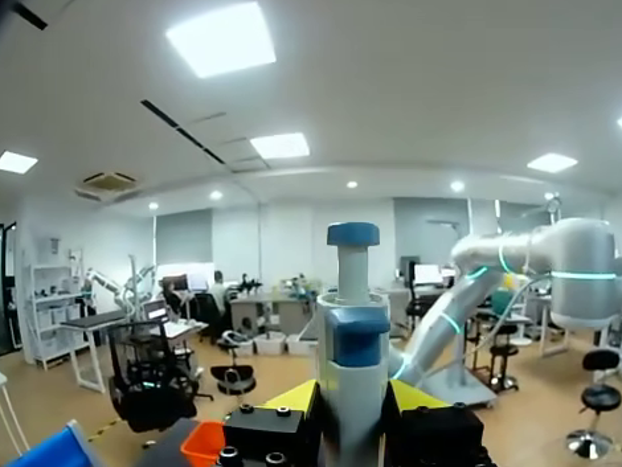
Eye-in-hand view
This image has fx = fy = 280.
Operator: Please tell me whether the spot at x=416, y=160 or the spot at x=160, y=204 is farther from the camera.
Robot: the spot at x=160, y=204
Operator: Is the spot at x=208, y=273 or the spot at x=297, y=189 the nearer one?
Robot: the spot at x=297, y=189
Operator: If you measured straight from the spot at x=416, y=160 to the spot at x=222, y=320 with a ruler, what would you get (metres)?
Robot: 3.96 metres
Operator: What's the spatial distance between the spot at x=208, y=273 and the spot at x=118, y=234 (metres)?
Robot: 2.20 metres
Operator: Depth to the spot at x=118, y=234, please. (in metres)
Robot: 4.86 metres
Operator: If you measured from the camera, would the spot at x=377, y=217 or the spot at x=222, y=320 be closer?
Robot: the spot at x=222, y=320
Operator: What is the true 3D distance from the spot at x=160, y=204 to the spot at x=377, y=217 (metres)?
Robot: 4.25 metres
